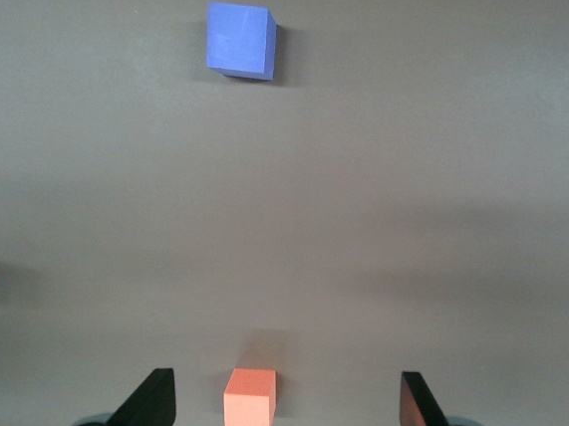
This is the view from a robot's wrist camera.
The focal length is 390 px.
Going from the top of the image toward the bottom, which do you get to later: the orange block near 249,401 or the purple block near 241,39?
a) the purple block
b) the orange block
Answer:
b)
Which direction, right or left, do you sweep the purple block near 241,39 to get it closer to the gripper, as the camera sees it?
a) left
b) right
Answer:
b)
If the robot must leave behind whichever item appears nearer the top of the photo, which of the orange block near 249,401 or the purple block near 241,39 does it take?
a) the orange block
b) the purple block
Answer:
a)
